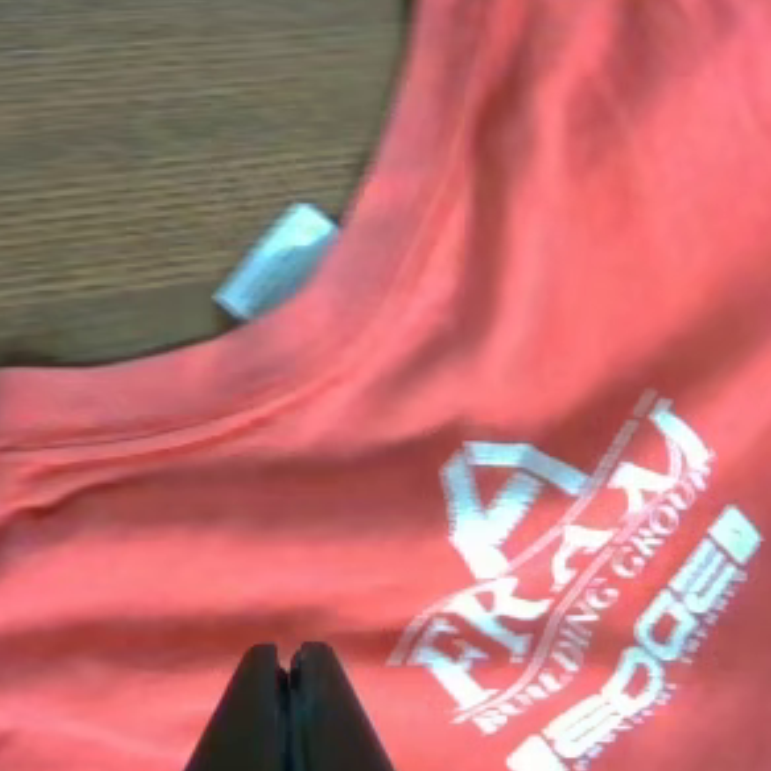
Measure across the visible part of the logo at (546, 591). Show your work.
True span ≈ 10.0 cm
Endpoints: (450, 696), (694, 432)
Apparent span = √((694 - 450)² + (696 - 432)²) = 359 px
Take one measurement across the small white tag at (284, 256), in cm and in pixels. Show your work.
True span ≈ 3.4 cm
Endpoints: (236, 315), (321, 214)
Apparent span = √((321 - 236)² + (315 - 214)²) = 132 px
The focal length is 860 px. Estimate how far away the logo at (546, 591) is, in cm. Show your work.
Depth = focal length · true span / apparent span = 860 · 10.0 / 359 = 24.0 cm
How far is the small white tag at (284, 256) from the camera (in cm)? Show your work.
Depth = focal length · true span / apparent span = 860 · 3.4 / 132 = 22.2 cm
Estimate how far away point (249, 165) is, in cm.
21.7
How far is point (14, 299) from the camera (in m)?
0.203
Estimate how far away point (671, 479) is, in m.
0.237
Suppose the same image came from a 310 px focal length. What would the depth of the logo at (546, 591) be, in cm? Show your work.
Depth = focal length · true span / apparent span = 310 · 10.0 / 359 = 8.6 cm
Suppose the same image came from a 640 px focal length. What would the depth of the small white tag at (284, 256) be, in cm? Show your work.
Depth = focal length · true span / apparent span = 640 · 3.4 / 132 = 16.5 cm
